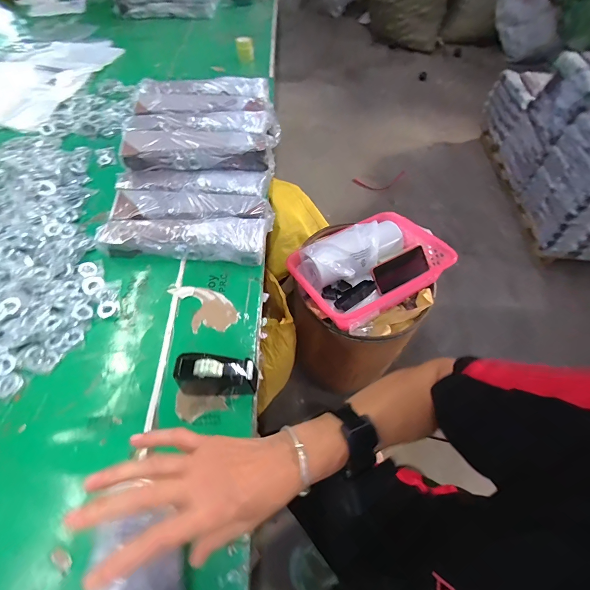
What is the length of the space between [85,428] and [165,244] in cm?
32.3

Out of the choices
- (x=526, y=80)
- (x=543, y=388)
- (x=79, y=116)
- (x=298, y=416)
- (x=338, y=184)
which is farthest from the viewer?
(x=338, y=184)

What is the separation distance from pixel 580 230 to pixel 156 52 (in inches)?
60.35

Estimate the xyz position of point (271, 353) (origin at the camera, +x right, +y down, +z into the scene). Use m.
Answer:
(-0.064, 0.156, 0.843)

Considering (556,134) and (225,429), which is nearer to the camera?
(225,429)

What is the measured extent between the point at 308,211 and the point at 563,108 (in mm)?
999

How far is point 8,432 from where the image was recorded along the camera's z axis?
45.6cm

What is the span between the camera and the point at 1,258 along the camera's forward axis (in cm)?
55.8

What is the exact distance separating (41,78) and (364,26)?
7.341 feet

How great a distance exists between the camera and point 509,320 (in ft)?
4.489

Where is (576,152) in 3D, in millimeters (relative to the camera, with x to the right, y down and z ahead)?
(948, -479, 1071)

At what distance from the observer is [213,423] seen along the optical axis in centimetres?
47.0

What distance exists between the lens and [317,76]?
6.072 feet

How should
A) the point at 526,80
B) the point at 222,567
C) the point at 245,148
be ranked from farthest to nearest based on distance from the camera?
the point at 526,80 > the point at 245,148 > the point at 222,567

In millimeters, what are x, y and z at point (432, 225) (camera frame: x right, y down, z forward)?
(673, -340, 1554)

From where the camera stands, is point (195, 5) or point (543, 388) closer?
point (543, 388)

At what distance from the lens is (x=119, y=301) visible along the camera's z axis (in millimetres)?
567

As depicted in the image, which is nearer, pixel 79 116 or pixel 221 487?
pixel 221 487

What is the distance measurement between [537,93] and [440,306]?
0.966 meters

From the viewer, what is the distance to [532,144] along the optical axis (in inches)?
50.02

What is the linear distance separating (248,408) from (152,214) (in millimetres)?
409

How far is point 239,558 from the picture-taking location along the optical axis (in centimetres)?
38.8

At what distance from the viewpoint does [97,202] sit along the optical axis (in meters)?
0.695
